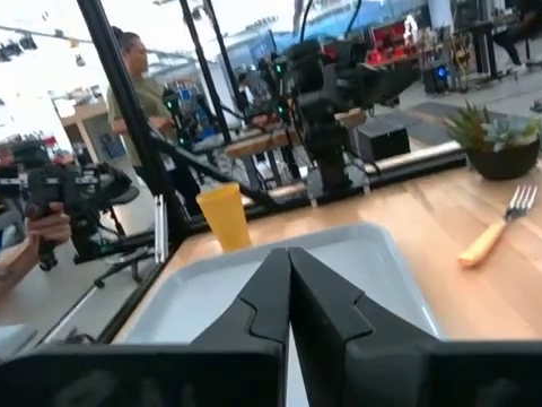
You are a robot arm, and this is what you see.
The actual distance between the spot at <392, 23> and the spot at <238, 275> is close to 5.20 m.
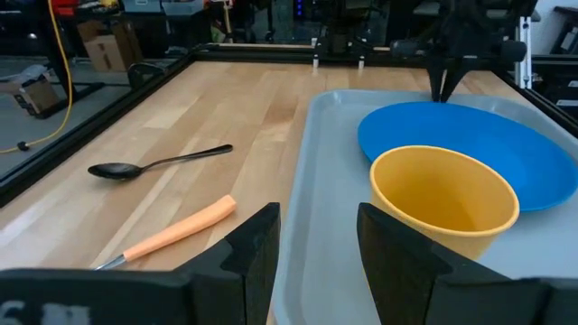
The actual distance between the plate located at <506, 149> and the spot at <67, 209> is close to 0.53 m.
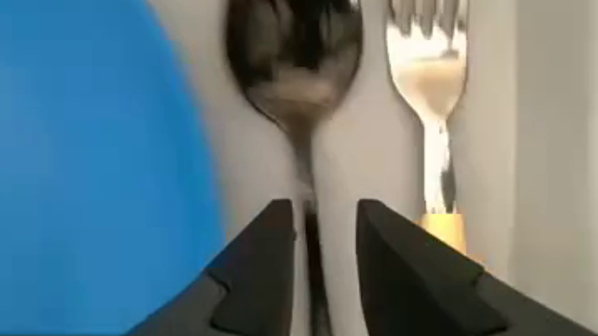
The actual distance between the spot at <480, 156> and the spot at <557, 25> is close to 0.04 m.
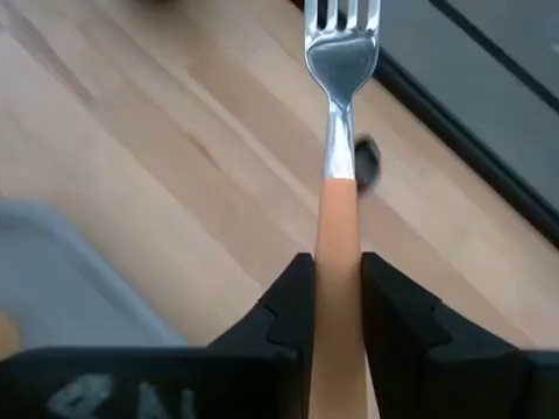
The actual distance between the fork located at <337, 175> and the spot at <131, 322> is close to 0.26 m.
